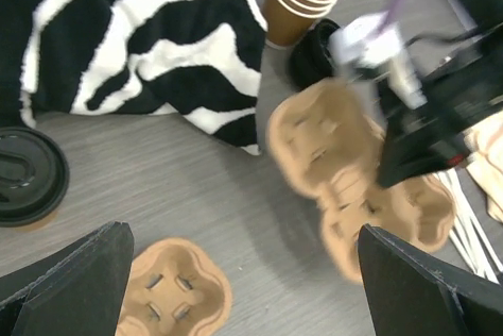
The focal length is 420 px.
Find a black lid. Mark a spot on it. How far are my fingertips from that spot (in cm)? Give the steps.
Where the fingertips would meet: at (244, 231), depth ≈ 14.9 cm
Black lid: at (11, 172), depth ≈ 34.2 cm
Ahead = object depth - fingertip depth = 34.2 - 14.9 = 19.3 cm
Right of the fingertips ≈ -19.7 cm
Down from the fingertips ≈ -2.4 cm
Distance = sqrt(ahead^2 + right^2 + down^2) = sqrt(19.3^2 + (-19.7)^2 + (-2.4)^2) = 27.7 cm
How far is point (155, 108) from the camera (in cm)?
49.0
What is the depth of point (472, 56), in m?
0.320
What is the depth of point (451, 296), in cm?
8.2
